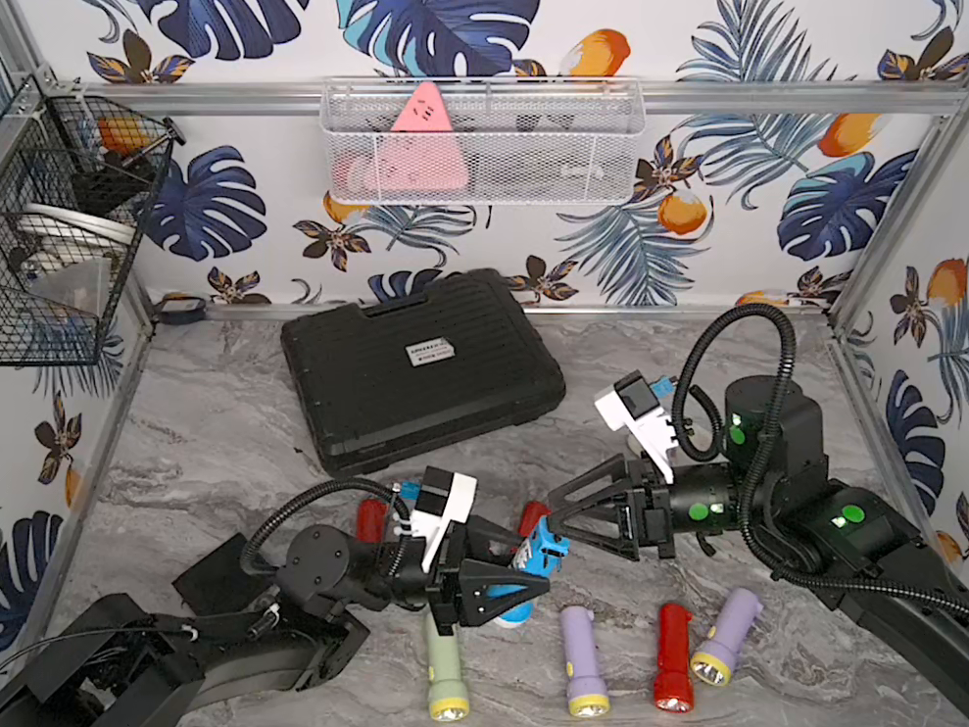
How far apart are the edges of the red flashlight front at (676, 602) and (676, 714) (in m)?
0.130
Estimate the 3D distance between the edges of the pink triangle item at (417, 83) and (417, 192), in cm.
13.2
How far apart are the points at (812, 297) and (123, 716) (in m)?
1.237
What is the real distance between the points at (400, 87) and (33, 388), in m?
0.626
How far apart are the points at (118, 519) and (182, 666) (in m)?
0.603
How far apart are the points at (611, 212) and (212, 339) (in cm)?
67.6
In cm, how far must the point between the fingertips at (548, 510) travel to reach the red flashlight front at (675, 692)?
33.6
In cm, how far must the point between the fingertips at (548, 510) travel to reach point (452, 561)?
9.7
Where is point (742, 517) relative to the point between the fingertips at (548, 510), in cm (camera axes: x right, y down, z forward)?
14.1, -0.8, -8.2
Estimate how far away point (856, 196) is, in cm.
110.5
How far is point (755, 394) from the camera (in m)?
0.575
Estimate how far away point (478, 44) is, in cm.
91.9
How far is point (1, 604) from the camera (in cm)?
89.7
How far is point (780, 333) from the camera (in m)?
0.521
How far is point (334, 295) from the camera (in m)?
1.284
